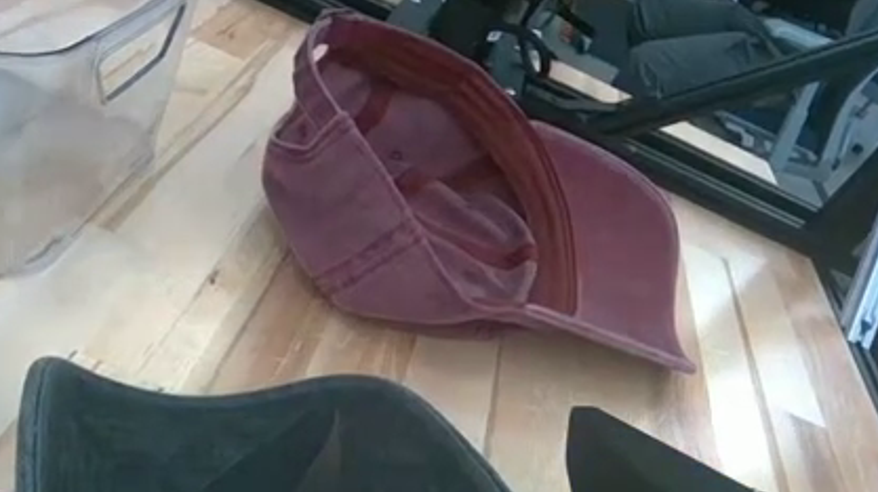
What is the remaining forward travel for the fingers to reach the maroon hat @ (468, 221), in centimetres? 33.0cm
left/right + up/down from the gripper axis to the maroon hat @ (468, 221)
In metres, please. right by 0.034m, then down by 0.032m
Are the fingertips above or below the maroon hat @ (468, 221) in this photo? below
